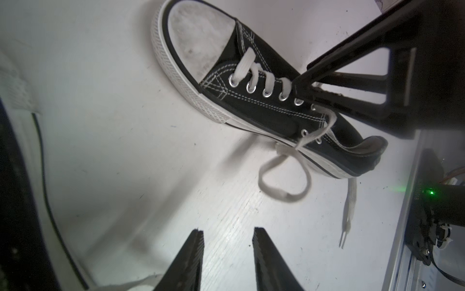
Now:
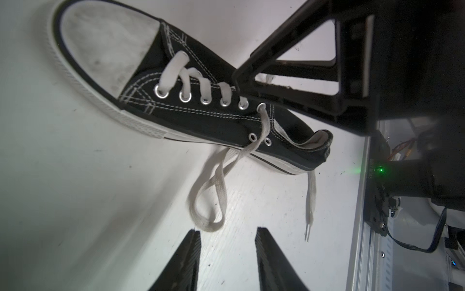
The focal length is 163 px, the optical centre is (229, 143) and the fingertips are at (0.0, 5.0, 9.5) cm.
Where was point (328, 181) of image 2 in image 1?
[369, 192]
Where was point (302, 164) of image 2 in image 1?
[348, 167]
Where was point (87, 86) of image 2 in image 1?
[178, 70]
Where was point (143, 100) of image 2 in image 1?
[219, 86]
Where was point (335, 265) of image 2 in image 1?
[367, 280]
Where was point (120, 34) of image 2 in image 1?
[208, 29]
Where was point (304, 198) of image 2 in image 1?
[342, 205]
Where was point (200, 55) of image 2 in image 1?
[264, 52]
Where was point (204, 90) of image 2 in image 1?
[268, 84]
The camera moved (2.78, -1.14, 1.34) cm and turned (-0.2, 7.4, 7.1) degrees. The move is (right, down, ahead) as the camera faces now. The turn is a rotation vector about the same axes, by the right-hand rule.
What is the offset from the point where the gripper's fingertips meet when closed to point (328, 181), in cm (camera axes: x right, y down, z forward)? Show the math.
Match in image 1: (369, 192)
Lens distortion: small
Without the rotation = (369, 192) rotated by (0.2, -7.4, -7.1) degrees = (340, 172)
Shift in x = 340 - 328 = 12 px
Pixels from centre = 340 - 229 = 111 px
Depth = (focal length * move right - pixels from centre * move ahead) / shift = (163 * 2.78 - 111 * 1.34) / 12 = (453.14 - 148.74) / 12 = 304.4 / 12 = 25.4 cm
Right of the camera ≈ 15.4 cm
Down from the camera ≈ 5.5 cm
Offset = (right, down, depth) - fingertips = (15.4, 5.5, 25.4) - (0.0, 5.0, 9.5) = (15.4, 0.5, 15.9) cm
Between the fingers? no
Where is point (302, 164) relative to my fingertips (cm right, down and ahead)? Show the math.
Match in image 1: (348, 167)
Lens distortion: small
Without the rotation = (348, 167) rotated by (0.2, -7.4, -7.1) degrees = (320, 152)
Shift in x = 320 - 302 = 18 px
Pixels from centre = 320 - 229 = 91 px
Depth = (focal length * move right - pixels from centre * move ahead) / shift = (163 * 2.78 - 91 * 1.34) / 18 = (453.14 - 121.94) / 18 = 331.2 / 18 = 18.4 cm
Right of the camera ≈ 8.2 cm
Down from the camera ≈ 2.2 cm
Offset = (right, down, depth) - fingertips = (8.2, 2.2, 18.4) - (0.0, 5.0, 9.5) = (8.2, -2.8, 8.9) cm
Between the fingers? no
